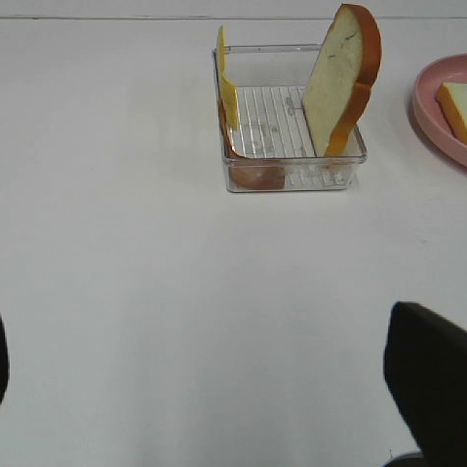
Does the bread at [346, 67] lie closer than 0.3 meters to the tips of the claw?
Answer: no
